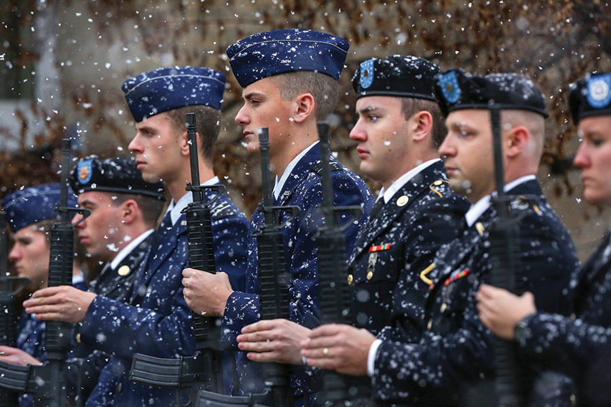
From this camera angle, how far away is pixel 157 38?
20.8 m

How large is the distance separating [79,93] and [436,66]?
500 inches

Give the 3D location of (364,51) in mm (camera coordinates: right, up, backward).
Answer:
(513, 1310, -18984)

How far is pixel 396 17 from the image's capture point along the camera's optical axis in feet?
61.5

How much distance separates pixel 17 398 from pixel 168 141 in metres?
1.78

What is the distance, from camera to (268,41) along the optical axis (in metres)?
11.1

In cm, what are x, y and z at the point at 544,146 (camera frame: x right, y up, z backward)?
(190, 45, -1744)

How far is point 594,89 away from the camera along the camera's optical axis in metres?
6.78

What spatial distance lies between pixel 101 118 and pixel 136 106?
8813 millimetres

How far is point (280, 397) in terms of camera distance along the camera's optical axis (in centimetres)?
921

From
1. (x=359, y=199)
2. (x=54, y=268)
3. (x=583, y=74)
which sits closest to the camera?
(x=359, y=199)

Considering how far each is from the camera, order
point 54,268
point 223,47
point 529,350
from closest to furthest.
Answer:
point 529,350 → point 54,268 → point 223,47

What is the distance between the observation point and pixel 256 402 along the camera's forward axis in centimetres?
937

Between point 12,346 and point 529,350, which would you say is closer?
point 529,350

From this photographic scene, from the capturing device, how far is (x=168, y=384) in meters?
10.6

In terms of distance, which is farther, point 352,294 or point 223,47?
point 223,47

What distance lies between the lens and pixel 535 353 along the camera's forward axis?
248 inches

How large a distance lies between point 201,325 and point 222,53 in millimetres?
9837

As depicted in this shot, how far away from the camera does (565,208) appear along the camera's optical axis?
1797 cm

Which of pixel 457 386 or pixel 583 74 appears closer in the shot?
pixel 457 386

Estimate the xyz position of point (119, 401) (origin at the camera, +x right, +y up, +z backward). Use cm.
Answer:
(-100, -106, -1181)

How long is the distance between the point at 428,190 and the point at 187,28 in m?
11.9

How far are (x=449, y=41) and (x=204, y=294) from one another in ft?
27.7
